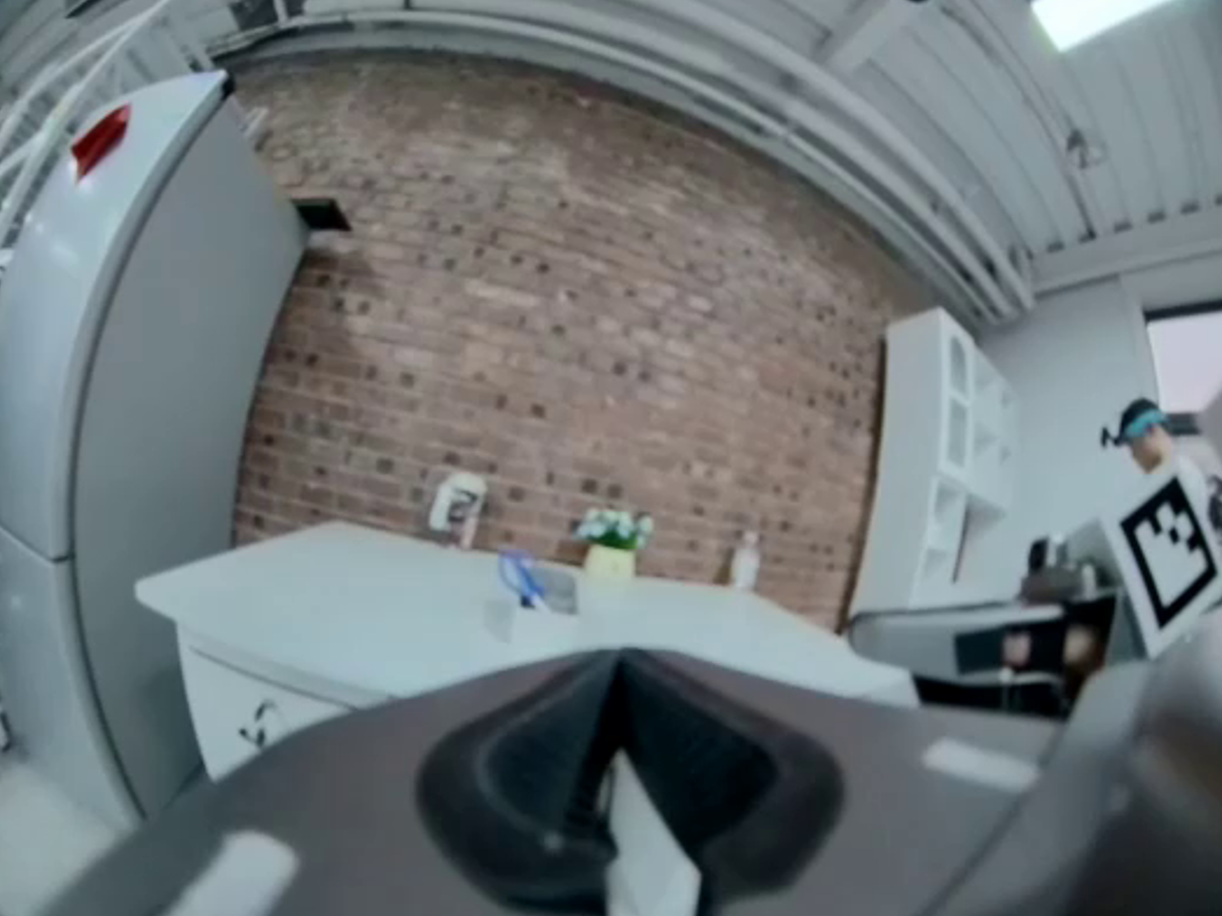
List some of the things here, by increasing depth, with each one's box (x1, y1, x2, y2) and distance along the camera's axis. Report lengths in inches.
potted flower plant: [575, 507, 654, 577]; 34.1 in
clear plastic bottle: [731, 530, 759, 591]; 39.4 in

